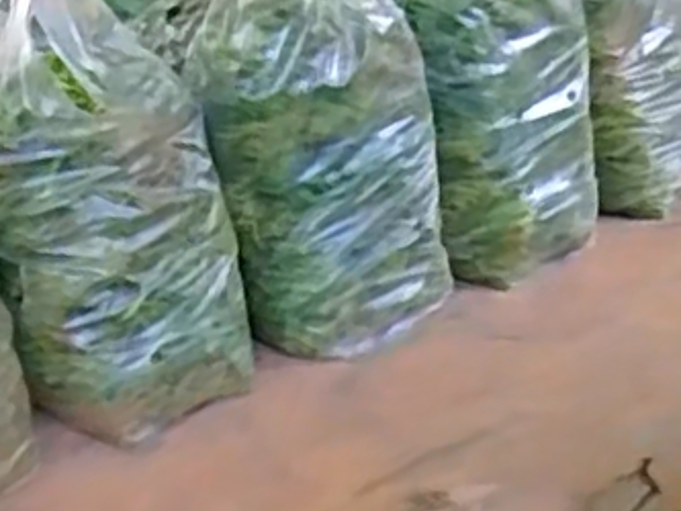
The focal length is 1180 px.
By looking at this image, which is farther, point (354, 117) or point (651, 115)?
point (651, 115)

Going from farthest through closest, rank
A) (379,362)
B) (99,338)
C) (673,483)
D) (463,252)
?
(463,252) > (379,362) > (99,338) > (673,483)

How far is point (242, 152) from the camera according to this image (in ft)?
5.128

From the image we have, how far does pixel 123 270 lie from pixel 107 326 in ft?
0.235

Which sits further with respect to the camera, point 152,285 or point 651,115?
point 651,115

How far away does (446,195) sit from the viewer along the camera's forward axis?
1794mm

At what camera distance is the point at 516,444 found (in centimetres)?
140.3

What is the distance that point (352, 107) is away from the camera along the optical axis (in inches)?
62.53

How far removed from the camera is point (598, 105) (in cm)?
195.0

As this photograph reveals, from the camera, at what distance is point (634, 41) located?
190.8 cm

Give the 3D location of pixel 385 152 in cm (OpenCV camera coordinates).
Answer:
(6.2, -14.2, 162.1)

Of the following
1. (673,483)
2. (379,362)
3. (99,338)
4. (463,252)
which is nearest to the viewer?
(673,483)

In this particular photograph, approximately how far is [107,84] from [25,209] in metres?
0.183

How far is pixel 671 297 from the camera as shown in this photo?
5.652 feet

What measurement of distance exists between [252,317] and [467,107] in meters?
0.448

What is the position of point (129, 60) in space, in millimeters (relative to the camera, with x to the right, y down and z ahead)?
(-270, -250, 1515)

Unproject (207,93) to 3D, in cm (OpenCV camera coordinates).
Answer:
(-17.4, -21.3, 154.8)

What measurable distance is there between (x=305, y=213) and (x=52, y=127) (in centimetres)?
37.1

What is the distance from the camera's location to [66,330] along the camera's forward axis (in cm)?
144.7

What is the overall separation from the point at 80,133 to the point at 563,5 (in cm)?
79.2

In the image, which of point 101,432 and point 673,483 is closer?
point 673,483

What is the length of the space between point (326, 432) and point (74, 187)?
0.434 meters

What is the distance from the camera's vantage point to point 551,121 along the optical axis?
5.902ft
